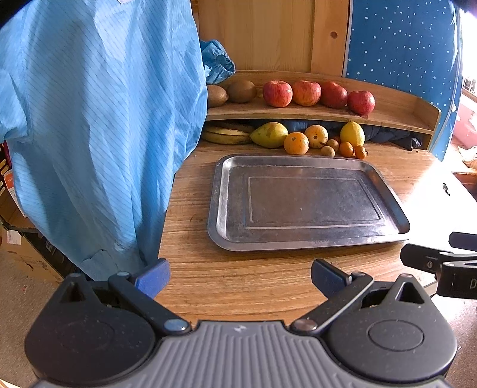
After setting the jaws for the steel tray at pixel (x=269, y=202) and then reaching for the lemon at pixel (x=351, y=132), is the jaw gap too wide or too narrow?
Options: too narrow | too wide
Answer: too wide
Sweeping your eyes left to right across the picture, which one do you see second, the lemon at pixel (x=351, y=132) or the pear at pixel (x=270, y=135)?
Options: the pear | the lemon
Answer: the lemon
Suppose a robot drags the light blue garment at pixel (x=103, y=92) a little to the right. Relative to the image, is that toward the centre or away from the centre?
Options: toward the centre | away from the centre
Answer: toward the centre
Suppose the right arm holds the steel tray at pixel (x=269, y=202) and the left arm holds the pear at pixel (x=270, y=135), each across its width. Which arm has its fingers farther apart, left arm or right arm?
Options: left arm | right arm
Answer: right arm
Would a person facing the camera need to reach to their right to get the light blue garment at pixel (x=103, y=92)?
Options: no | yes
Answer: yes
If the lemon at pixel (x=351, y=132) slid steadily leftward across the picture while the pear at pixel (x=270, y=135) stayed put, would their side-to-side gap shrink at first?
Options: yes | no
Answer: yes
